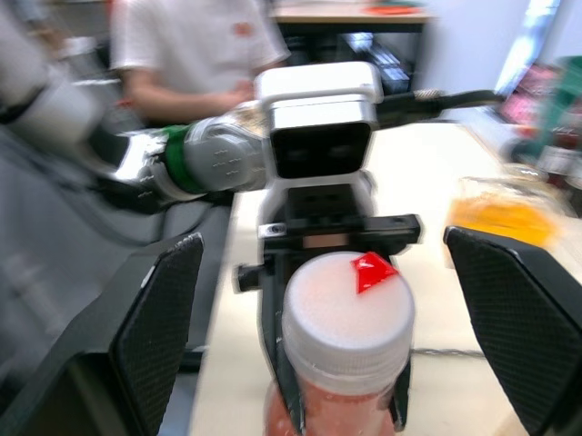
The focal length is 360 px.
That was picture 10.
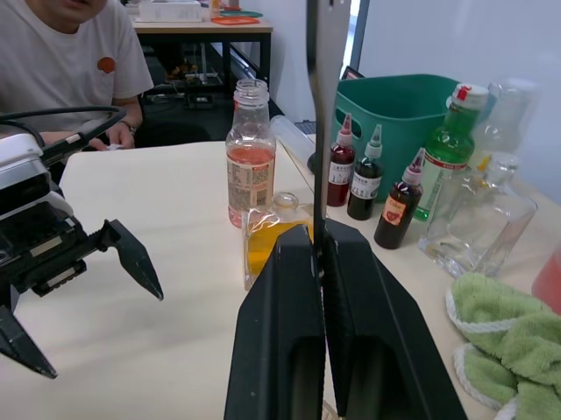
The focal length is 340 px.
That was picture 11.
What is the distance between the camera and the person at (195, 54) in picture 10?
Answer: about 0.923 metres
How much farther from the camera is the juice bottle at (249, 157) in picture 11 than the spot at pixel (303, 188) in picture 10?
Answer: 0.263 metres
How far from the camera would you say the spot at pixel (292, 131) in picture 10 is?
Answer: about 0.127 metres
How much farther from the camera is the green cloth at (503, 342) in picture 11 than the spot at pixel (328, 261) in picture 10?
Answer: 0.216 metres
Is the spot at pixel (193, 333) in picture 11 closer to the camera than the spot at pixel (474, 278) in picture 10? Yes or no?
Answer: no
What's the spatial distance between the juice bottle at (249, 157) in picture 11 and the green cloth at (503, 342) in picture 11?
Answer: about 0.330 metres
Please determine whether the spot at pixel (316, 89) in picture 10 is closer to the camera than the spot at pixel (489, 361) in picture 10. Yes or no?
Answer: no
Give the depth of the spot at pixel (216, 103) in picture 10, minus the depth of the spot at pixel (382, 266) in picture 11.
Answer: 0.784 metres
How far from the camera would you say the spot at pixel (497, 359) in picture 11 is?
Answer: about 0.326 metres
